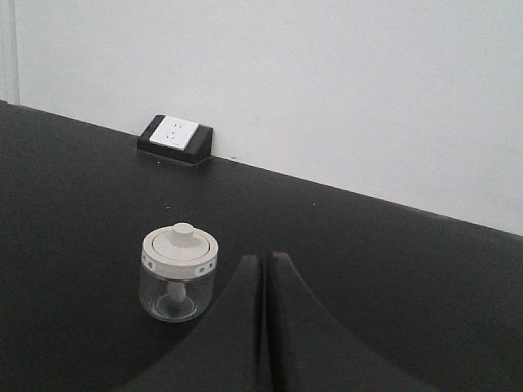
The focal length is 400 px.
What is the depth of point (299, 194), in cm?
83.3
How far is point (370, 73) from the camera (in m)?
0.806
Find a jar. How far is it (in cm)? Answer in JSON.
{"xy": [178, 273], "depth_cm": 40.7}
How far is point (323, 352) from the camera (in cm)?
7.1
